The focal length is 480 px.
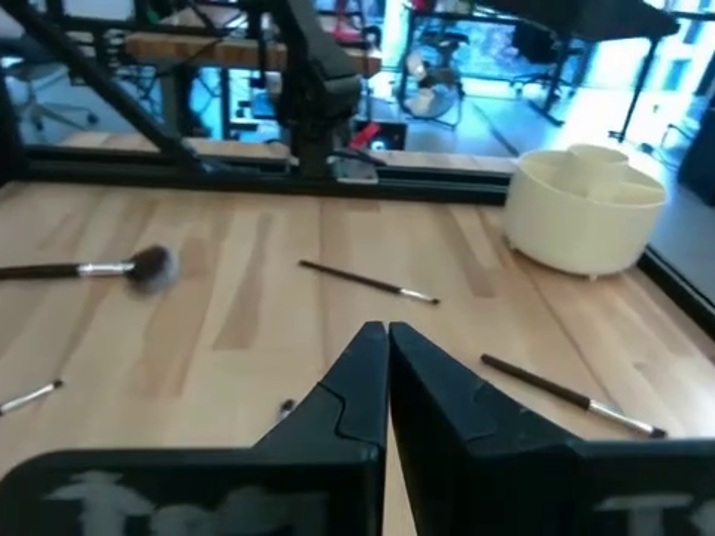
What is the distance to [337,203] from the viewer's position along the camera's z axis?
0.602 meters

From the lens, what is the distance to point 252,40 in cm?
146.4

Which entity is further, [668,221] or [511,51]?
[511,51]

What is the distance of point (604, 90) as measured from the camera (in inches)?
176.34

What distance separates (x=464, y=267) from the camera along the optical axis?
502mm

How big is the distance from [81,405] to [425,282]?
30.3 cm

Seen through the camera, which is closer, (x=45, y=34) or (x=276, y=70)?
(x=45, y=34)

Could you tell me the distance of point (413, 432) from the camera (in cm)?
8.3

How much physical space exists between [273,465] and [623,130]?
4.174 metres

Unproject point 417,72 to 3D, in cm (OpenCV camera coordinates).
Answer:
(44.2, -144.0, 354.4)

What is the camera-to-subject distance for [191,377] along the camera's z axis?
13.47 inches

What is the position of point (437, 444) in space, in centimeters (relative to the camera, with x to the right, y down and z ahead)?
(1.2, 2.6, 7.1)

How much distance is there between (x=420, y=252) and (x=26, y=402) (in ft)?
1.207

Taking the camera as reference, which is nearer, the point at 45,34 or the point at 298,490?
the point at 298,490

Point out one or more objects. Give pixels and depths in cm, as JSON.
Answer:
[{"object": "fluffy-headed brush", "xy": [84, 270], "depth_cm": 42.5}]

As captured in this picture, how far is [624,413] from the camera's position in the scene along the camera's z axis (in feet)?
1.158

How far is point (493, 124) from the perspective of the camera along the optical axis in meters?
3.705

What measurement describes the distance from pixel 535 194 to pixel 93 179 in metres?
0.508
